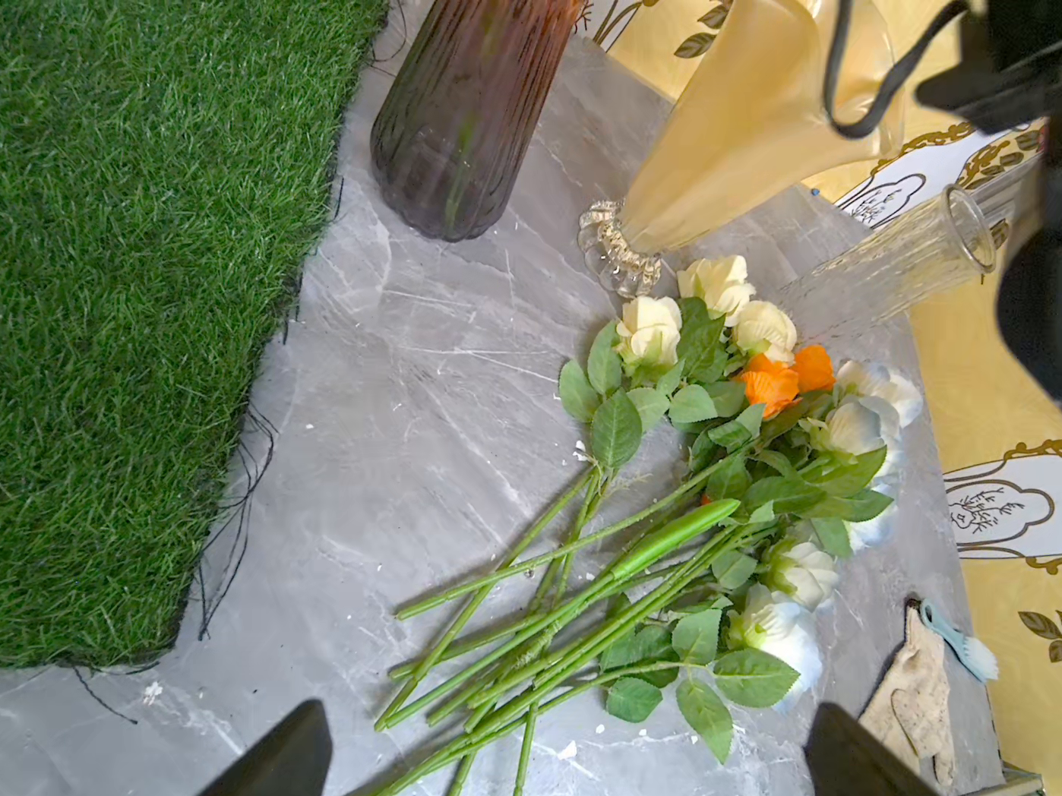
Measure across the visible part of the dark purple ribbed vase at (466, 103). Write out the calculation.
Physical size ~ 8.9 cm
Opposite edges: (396, 76), (535, 130)
Size in the image = sqrt((535 - 396)**2 + (130 - 76)**2) = 149 px
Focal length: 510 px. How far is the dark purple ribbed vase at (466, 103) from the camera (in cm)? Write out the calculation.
Depth = focal length * physical size / size in the image = 510 * 8.9 / 149 = 30.5 cm
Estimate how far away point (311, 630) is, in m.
0.28
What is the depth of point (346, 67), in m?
0.37
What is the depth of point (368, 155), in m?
0.37
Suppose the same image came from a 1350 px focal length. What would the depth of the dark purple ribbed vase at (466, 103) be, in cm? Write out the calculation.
Depth = focal length * physical size / size in the image = 1350 * 8.9 / 149 = 80.6 cm
